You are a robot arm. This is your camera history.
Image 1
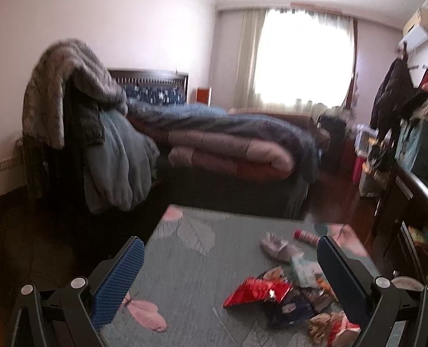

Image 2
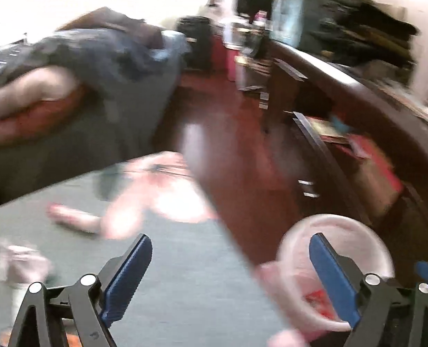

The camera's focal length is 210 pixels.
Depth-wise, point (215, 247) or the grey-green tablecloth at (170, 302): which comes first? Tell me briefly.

Should be the grey-green tablecloth at (170, 302).

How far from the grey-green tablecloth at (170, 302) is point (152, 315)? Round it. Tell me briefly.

Roughly 2 centimeters.

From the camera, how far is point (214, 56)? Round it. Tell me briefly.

Depth: 236 centimeters.

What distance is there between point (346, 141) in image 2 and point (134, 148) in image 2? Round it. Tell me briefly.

approx 81 centimeters

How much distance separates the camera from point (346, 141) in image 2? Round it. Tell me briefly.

Maybe 68 centimeters.

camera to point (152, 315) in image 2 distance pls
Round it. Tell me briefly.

Looks like 16 centimeters.

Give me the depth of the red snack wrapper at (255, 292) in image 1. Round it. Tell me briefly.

30 centimeters from the camera.

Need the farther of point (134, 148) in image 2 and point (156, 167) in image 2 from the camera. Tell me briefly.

Farther: point (134, 148) in image 2

